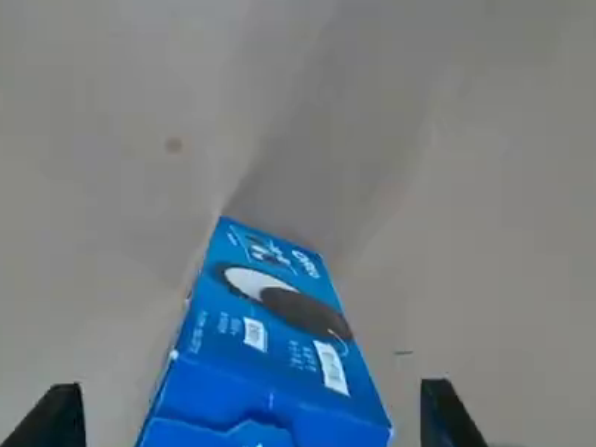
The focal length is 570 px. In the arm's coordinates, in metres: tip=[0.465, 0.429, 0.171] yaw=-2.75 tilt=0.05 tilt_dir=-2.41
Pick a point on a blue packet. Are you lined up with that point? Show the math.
Blue packet: pixel (264, 399)
Where the gripper would land: (256, 385)
Offset right in the picture ≈ 0.002 m
Offset up in the picture ≈ 0.003 m
Picture right, in the arm's axes = (cos(yaw), sin(yaw)) = (cos(-2.75), sin(-2.75)) = (-0.924, -0.382)
Picture up, in the arm's axes = (-sin(yaw), cos(yaw)) = (0.382, -0.924)
Move = offset right × picture right + offset up × picture up = 0.002 × (-0.924, -0.382) + 0.003 × (0.382, -0.924) = (-0.001, -0.004) m
Goal = tip + move = (0.465, 0.429) + (-0.001, -0.004) = (0.464, 0.425) m
Length of the move = √((-0.001)² + (-0.004)²) = 0.004 m
Lined up (within 0.02 m)? 0.004 < 0.02, so yes
